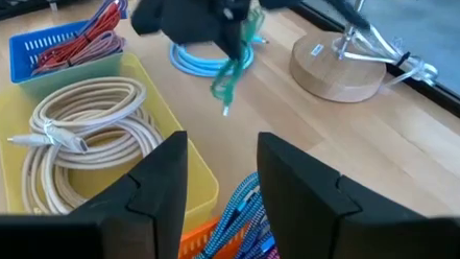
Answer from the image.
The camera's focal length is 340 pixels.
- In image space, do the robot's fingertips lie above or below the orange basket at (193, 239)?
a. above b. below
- a
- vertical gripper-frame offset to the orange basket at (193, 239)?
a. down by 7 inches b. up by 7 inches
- a
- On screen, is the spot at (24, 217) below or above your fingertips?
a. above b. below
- b
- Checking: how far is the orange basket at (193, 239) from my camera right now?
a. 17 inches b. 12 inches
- b
